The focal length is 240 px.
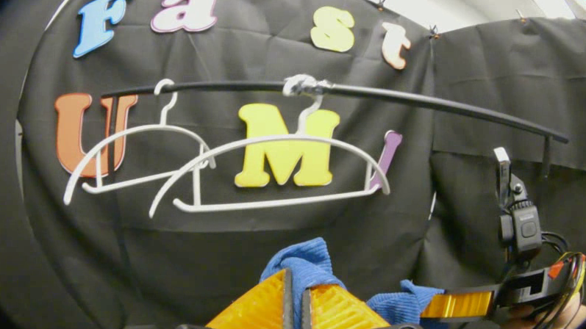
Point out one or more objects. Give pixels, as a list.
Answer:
- bare hangers (272, 171)

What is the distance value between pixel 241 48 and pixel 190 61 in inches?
6.26

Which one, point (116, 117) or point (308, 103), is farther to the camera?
point (308, 103)

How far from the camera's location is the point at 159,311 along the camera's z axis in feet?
2.07

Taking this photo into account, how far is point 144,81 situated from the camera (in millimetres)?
521

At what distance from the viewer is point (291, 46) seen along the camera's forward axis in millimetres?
676

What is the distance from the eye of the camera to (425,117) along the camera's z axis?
906mm

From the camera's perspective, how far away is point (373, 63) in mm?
791

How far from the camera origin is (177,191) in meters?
0.60

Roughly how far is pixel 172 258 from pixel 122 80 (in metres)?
0.63

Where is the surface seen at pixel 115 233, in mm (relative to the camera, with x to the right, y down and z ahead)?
(-552, 240, 542)

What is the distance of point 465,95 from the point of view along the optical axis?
77.7cm

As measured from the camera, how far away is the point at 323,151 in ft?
2.48

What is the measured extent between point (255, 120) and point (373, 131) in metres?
0.44

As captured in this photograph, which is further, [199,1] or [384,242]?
[384,242]

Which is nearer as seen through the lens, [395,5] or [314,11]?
[314,11]

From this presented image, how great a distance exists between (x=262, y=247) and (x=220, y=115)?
488 mm

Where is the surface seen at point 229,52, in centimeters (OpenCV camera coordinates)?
(-18.9, -37.7, 60.6)
